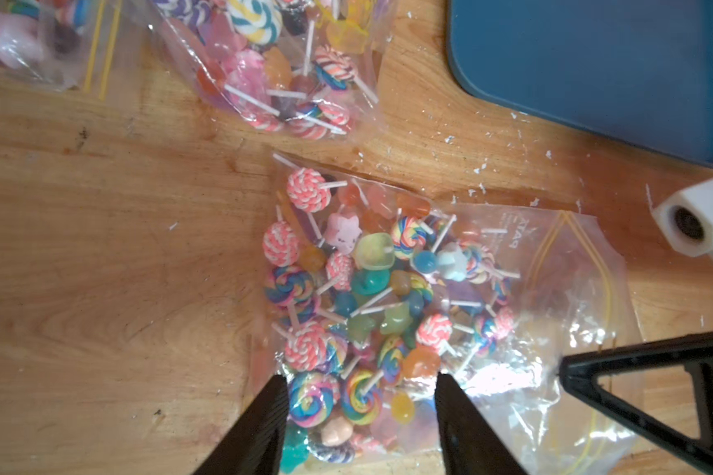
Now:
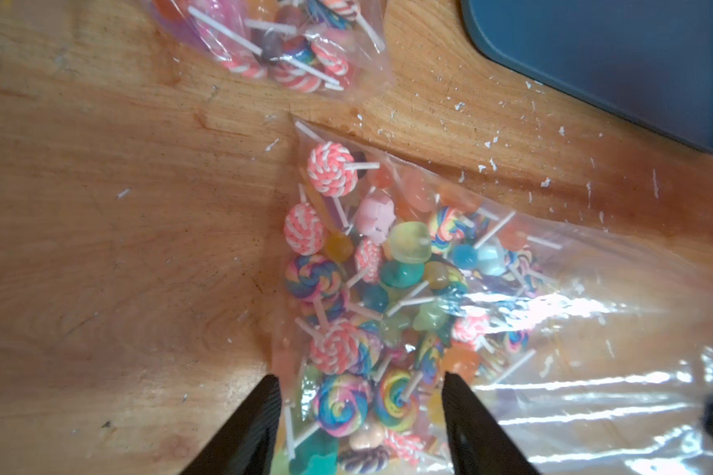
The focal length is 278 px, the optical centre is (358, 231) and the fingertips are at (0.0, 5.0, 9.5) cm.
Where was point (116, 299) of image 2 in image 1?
[166, 310]
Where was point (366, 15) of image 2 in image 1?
[362, 76]
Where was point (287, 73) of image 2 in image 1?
[299, 126]
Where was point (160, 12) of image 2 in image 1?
[203, 89]
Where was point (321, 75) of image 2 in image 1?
[327, 125]
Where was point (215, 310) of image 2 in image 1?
[243, 319]
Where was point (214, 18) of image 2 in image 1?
[243, 91]
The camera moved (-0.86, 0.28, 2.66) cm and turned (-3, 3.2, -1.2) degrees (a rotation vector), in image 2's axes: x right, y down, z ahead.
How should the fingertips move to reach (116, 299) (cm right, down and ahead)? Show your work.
Same point in image 1: (166, 310)
Lens distortion: small
Without the rotation = (166, 310) rotated by (3, -3.2, 1.2) degrees = (143, 293)
Parallax in x = 143 - 116 = 27 px
Pixels from centre = 143 - 358 = -215 px
Depth = (focal length × move right - pixels from centre × move ahead) / parallax = (278 × (-0.86) - (-215) × 2.66) / 27 = (-239.08 - (-571.9)) / 27 = 332.82 / 27 = 12.3 cm
Right of the camera = (x - centre x) × depth / focal length = (116 - 358) × 12.3 / 278 = -10.7 cm
Down from the camera = (y - centre y) × depth / focal length = (299 - 231) × 12.3 / 278 = 3.0 cm
Offset = (right, down, depth) - fingertips = (-10.7, 3.0, 12.3) - (0.0, 5.0, 9.5) = (-10.7, -2.0, 2.8) cm
Between the fingers? no
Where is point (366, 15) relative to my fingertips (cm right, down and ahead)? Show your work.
Same point in image 1: (362, 76)
Lens distortion: small
Without the rotation = (362, 76) rotated by (3, -3.2, 1.2) degrees = (350, 56)
Parallax in y = 56 - 15 = 41 px
Pixels from centre = 56 - 231 = -175 px
Depth = (focal length × move down - pixels from centre × move ahead) / parallax = (278 × 0.28 - (-175) × 2.66) / 41 = (77.84 - (-465.5)) / 41 = 543.34 / 41 = 13.3 cm
Right of the camera ≈ 0.4 cm
Down from the camera ≈ -9.7 cm
Offset = (right, down, depth) - fingertips = (0.4, -9.7, 13.3) - (0.0, 5.0, 9.5) = (0.4, -14.7, 3.8) cm
Between the fingers? no
